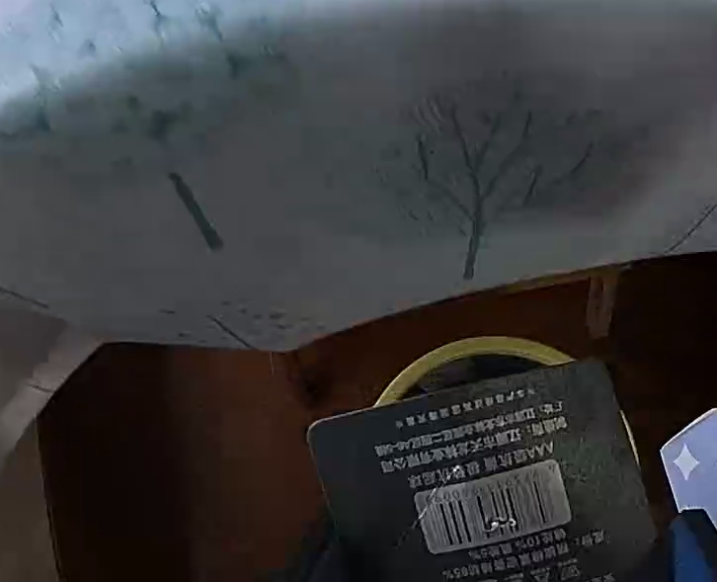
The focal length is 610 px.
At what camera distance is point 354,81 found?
126mm

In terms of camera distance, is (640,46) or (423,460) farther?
(640,46)

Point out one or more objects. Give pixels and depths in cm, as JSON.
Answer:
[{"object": "black card", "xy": [498, 540], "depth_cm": 9.5}]

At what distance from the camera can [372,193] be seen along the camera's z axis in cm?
17.1

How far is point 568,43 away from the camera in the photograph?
12.2cm

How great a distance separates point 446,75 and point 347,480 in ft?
0.287

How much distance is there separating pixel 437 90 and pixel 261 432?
67.4 centimetres

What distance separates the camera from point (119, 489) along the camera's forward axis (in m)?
0.740

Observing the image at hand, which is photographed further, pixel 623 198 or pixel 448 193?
pixel 623 198

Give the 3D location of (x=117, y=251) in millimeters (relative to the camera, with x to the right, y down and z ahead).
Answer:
(-71, -13, 168)

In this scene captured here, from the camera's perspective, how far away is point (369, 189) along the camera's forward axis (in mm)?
168

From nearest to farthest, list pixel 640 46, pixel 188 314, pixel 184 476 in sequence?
pixel 640 46
pixel 188 314
pixel 184 476

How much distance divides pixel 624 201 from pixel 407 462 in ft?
0.488

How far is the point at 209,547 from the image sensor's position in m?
0.709

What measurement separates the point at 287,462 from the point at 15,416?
502mm

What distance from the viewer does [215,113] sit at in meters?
0.127

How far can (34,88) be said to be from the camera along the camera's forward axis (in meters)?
0.114

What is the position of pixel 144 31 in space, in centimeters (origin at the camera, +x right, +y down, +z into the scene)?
(-4.8, -5.5, 11.6)
